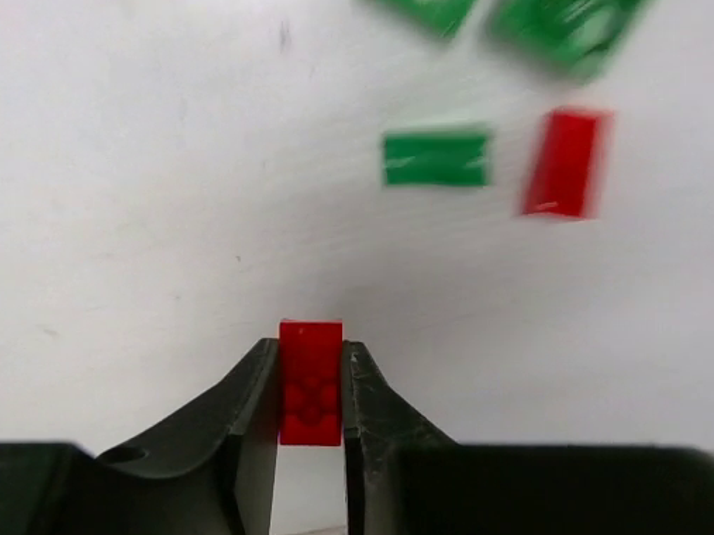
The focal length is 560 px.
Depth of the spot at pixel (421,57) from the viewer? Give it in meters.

Its depth is about 0.171 m.

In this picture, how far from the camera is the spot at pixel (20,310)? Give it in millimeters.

I'd say 208 mm.

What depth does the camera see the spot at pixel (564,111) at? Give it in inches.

Around 6.7 in.

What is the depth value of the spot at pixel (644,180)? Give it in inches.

It's about 7.3 in away.

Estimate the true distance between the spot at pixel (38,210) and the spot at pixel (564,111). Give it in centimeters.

I'd say 17.9 cm.

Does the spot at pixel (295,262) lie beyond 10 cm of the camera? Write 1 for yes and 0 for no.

1

